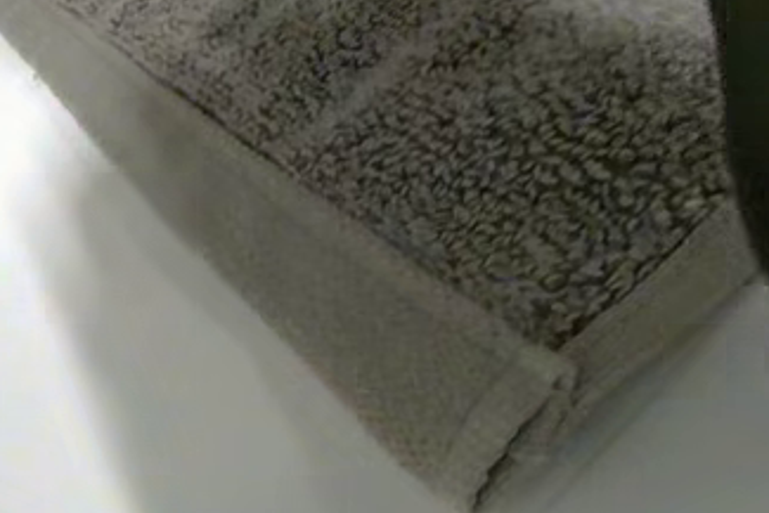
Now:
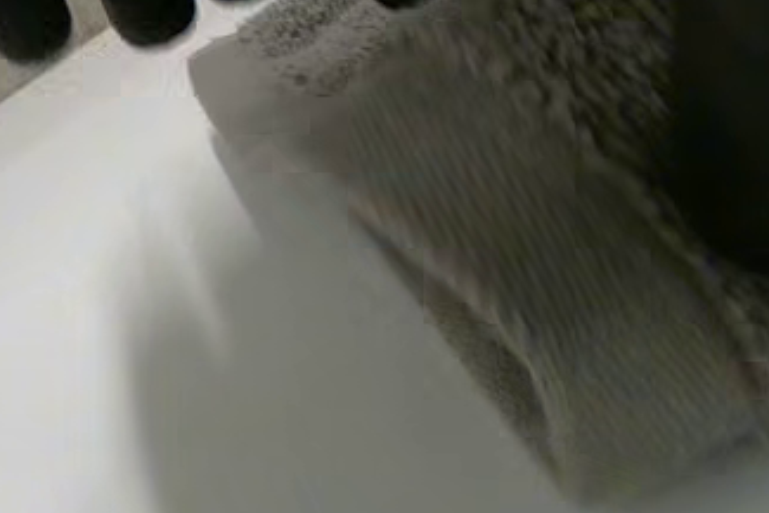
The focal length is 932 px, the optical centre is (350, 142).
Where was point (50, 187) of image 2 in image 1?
out of view
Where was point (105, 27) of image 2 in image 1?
out of view
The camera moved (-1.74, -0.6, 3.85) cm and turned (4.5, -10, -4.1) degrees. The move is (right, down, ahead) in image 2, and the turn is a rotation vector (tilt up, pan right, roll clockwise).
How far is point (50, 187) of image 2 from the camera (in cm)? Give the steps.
Same point in image 1: out of view, so can't triangulate
Depth ≈ 35.5 cm
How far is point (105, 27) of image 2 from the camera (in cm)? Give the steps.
Same point in image 1: out of view, so can't triangulate
Depth ≈ 54.5 cm
